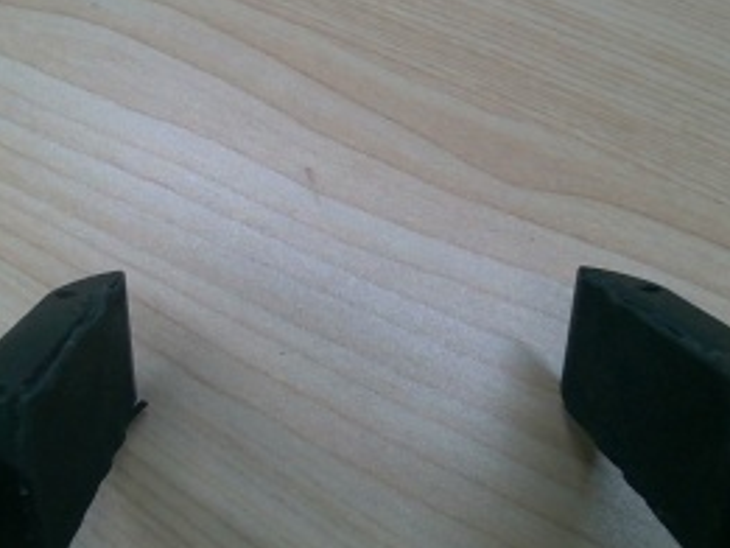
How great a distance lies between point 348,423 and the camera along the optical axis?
105 mm

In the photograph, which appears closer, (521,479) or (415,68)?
(521,479)

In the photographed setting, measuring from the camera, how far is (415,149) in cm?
13.3

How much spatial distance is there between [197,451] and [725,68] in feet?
0.488

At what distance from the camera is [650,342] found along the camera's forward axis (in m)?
0.076

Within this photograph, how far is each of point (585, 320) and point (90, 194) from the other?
95mm

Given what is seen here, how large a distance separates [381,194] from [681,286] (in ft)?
0.198

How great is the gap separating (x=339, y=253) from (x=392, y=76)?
0.049 meters

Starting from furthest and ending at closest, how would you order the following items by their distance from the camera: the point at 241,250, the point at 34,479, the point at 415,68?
1. the point at 415,68
2. the point at 241,250
3. the point at 34,479

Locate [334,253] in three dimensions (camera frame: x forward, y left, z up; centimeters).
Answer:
(11.9, 0.6, 0.4)

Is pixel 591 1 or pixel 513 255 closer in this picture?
pixel 513 255

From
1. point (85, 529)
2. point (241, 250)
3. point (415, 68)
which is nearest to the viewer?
point (85, 529)

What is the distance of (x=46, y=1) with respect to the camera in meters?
0.145

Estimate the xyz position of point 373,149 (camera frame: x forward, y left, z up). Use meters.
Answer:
(0.132, -0.002, 0.027)

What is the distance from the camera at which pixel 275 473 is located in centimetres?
9.9

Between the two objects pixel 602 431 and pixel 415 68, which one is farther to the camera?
pixel 415 68

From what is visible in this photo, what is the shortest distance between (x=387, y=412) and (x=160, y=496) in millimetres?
40

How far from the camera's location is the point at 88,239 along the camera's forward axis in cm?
11.5

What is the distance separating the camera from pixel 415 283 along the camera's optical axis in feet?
0.388

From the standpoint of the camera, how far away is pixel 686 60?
0.154 meters

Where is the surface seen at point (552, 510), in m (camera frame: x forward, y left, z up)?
(0.102, -0.030, -0.038)

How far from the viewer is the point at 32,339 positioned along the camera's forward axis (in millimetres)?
66

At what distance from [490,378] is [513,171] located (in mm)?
47
